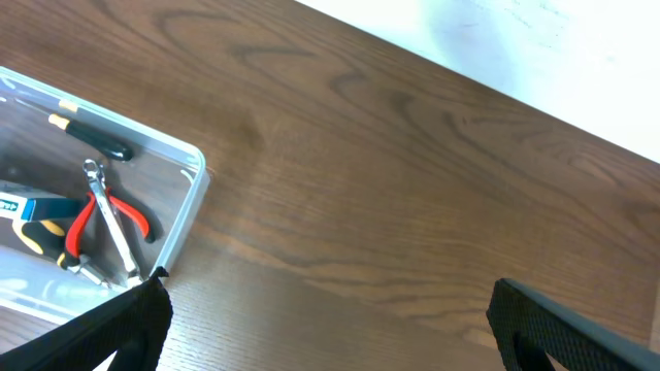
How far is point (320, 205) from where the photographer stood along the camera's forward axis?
0.433 meters

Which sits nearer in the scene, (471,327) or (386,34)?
(471,327)

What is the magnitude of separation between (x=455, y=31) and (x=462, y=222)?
0.818 ft

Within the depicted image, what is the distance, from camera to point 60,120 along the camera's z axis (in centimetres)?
39.5

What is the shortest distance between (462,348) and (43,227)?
0.514 m

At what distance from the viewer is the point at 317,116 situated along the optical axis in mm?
451

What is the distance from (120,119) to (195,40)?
16.9 centimetres

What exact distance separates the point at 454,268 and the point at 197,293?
32.8cm

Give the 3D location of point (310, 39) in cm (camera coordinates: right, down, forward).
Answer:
(-2.2, -20.2, 46.7)

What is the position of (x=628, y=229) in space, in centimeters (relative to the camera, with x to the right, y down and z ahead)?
(45.0, 6.8, 49.5)

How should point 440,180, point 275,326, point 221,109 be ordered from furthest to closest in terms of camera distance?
point 440,180 → point 221,109 → point 275,326

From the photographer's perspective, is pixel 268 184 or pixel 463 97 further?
pixel 463 97

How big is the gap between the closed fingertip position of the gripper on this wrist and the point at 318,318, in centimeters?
34.3

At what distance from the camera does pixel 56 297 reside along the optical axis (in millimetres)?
373

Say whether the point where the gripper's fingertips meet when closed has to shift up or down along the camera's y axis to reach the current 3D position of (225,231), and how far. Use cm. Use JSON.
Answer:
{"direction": "down", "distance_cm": 2.3}

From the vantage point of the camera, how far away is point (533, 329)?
0.241 ft

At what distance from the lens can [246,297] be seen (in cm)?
40.3

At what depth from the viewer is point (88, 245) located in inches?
15.09

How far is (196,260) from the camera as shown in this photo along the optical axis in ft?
1.317

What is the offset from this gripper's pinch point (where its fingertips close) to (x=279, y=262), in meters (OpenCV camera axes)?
(-0.058, 0.062, 0.320)

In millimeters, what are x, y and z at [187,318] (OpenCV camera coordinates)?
(-164, 158, 390)

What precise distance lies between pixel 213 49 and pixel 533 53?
0.407m

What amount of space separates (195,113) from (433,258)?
364 millimetres

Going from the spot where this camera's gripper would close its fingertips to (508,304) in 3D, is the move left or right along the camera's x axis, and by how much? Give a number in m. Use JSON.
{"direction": "right", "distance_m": 0.046}

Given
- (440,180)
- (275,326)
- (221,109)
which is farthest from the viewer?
(440,180)

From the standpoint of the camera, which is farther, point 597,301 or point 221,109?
point 597,301

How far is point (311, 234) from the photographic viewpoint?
1.398ft
